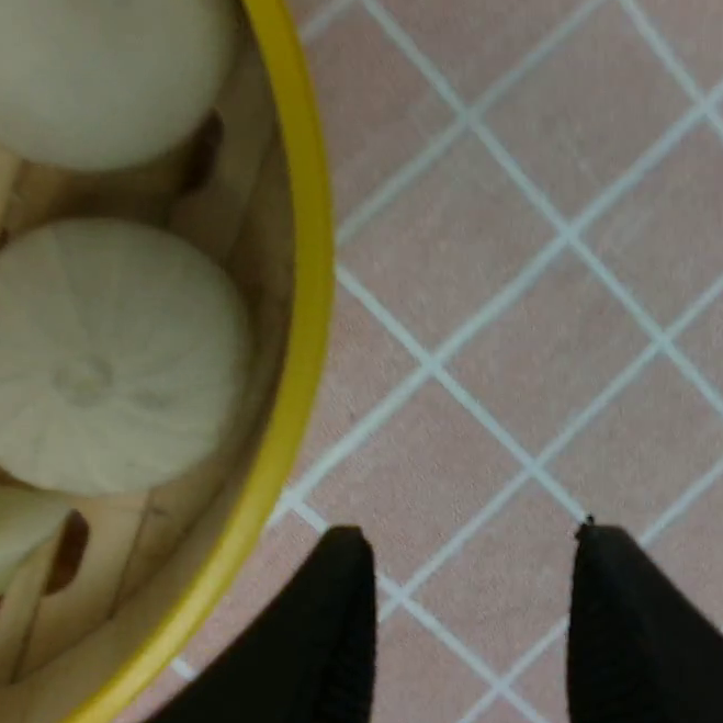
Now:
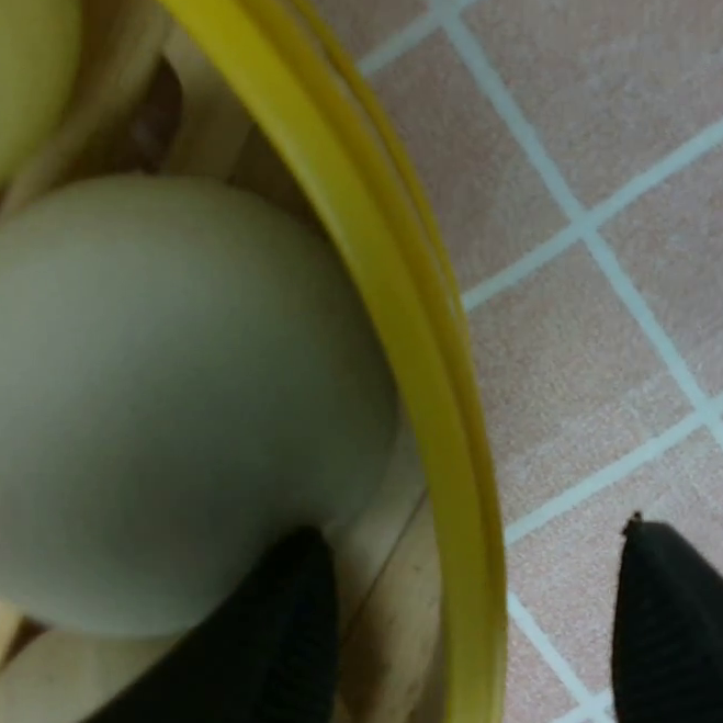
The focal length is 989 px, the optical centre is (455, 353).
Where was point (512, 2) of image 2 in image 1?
out of view
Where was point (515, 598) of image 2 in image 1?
[362, 267]
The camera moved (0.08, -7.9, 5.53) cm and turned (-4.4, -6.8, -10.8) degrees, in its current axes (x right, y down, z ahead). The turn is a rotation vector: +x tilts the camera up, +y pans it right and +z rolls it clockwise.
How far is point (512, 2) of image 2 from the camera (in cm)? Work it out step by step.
Same point in image 1: out of view, so can't triangulate
Estimated depth ≈ 13.5 cm
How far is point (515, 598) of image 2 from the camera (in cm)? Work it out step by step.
Same point in image 1: (362, 267)
Lens distortion: small
Corrected for the turn = (362, 267) rotated by (4.4, 6.8, 10.8) degrees = (504, 186)
Disparity in y = 186 - 598 = -412 px
Pixels from centre = 186 - 353 = -167 px
Depth = (focal length * move down - pixels from centre * move ahead) / disparity = (989 * (-7.9) - (-167) * 5.53) / (-412) = (-7813.1 - (-923.51)) / (-412) = -6889.59 / (-412) = 16.7 cm
